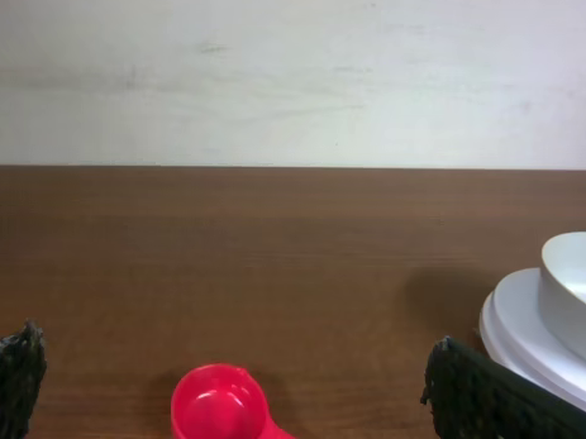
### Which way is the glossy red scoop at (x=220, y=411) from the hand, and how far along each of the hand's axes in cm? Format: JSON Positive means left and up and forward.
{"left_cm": 1.3, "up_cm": -16.1, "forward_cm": 11.1}

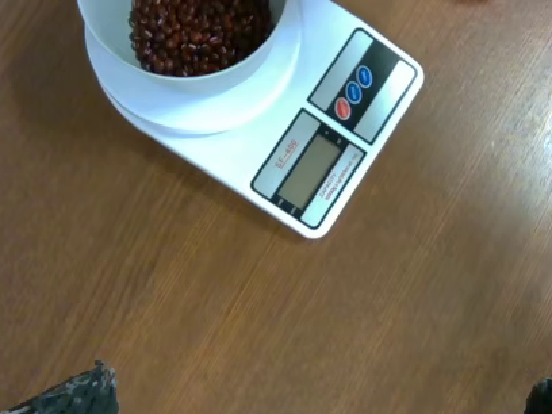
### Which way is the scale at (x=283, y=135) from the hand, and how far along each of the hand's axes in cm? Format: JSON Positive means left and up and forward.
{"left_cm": 3.1, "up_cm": 0.5, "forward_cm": 23.6}

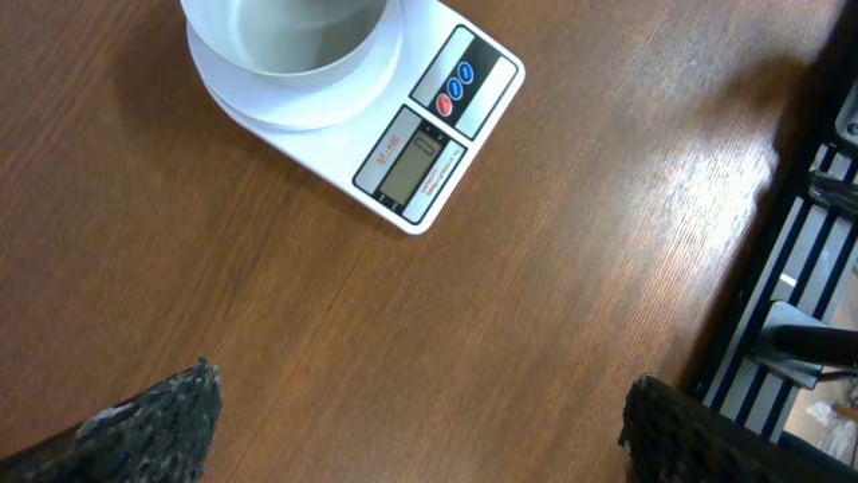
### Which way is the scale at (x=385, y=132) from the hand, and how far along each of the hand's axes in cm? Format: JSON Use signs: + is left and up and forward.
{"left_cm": 3.0, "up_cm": 0.8, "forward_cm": 23.5}

